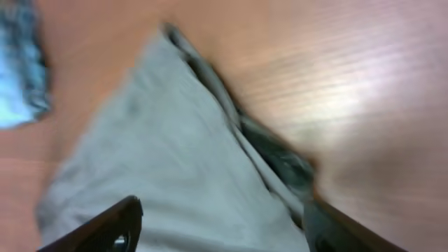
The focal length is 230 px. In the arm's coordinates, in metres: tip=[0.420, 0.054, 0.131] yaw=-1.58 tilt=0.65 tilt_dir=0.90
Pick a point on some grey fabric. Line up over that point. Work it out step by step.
Grey fabric: pixel (161, 161)
Where the gripper would land: (298, 156)
Offset right in the image ~ -0.187 m
Offset up in the image ~ -0.026 m
Image right, in the arm's axes = (cos(yaw), sin(yaw)) = (cos(-1.58), sin(-1.58)) = (-0.009, -1.000)
Image up, in the arm's axes = (-sin(yaw), cos(yaw)) = (1.000, -0.009)
Move = offset right * image right + offset up * image up = -0.187 * (-0.009, -1.000) + (-0.026) * (1.000, -0.009) = (-0.024, 0.187) m
Goal = tip + move = (0.420, 0.054) + (-0.024, 0.187) = (0.396, 0.241) m
Distance to move = sqrt((-0.024)**2 + 0.187**2) = 0.189 m
Lined up already (within 0.02 m)? 0.189 >= 0.02, so no
